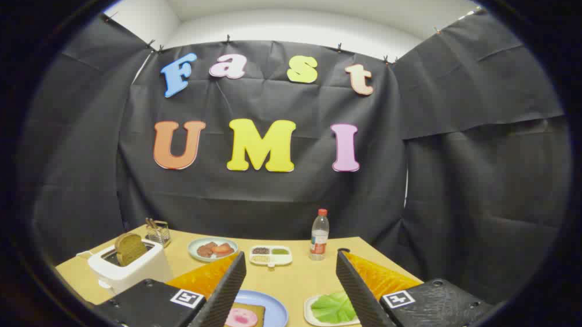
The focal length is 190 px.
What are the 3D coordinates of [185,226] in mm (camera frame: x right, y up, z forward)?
(-589, -392, 856)

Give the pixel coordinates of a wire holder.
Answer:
(158, 230)

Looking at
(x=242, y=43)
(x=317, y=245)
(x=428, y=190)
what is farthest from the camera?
(x=242, y=43)

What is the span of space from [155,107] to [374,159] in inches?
56.07

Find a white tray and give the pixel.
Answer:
(313,318)

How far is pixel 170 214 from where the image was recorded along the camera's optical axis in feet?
2.775

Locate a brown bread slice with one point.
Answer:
(260, 322)

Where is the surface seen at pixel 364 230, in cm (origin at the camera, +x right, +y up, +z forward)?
(44.9, -46.5, 100.6)

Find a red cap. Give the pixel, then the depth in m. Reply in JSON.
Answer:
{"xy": [323, 213], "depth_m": 0.640}

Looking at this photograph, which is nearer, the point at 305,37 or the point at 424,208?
the point at 424,208

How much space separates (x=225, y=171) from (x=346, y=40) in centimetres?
142.7

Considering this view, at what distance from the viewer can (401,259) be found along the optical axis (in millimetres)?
873

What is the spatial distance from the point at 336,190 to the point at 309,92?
69.0cm

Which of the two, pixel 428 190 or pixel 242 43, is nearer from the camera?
pixel 428 190

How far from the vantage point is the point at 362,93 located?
1080mm

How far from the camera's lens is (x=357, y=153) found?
1044 mm

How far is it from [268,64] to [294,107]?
394mm

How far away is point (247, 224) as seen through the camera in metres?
0.924

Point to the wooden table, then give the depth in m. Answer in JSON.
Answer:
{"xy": [294, 281], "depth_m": 0.472}

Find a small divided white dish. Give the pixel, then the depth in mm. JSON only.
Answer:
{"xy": [270, 255], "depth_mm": 629}

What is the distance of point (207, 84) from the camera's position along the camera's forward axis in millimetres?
969

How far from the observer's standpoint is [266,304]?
0.317m

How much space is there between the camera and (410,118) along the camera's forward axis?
3.256ft
